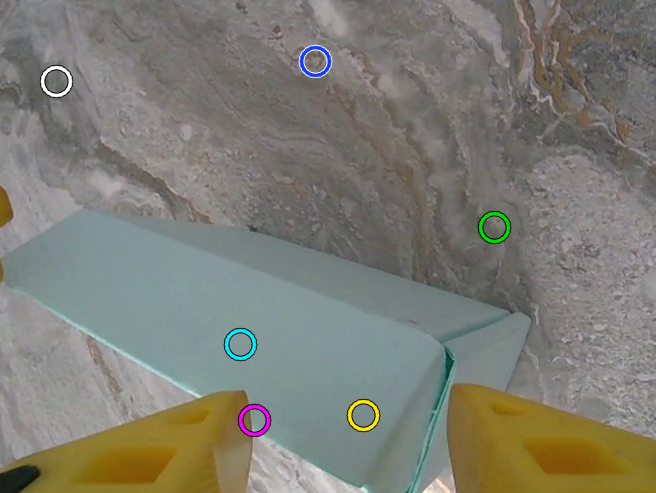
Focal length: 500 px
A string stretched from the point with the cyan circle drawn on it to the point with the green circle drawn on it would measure 12.9 cm.
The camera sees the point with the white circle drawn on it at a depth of 38.6 cm.
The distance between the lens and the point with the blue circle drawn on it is 26.3 cm.
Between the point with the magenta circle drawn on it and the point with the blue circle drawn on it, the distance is 20.2 cm.
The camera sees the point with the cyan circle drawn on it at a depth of 13.3 cm.
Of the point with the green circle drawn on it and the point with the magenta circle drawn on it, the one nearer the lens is the point with the magenta circle drawn on it.
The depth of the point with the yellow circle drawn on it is 11.1 cm.
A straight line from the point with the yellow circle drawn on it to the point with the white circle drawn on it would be 38.9 cm long.
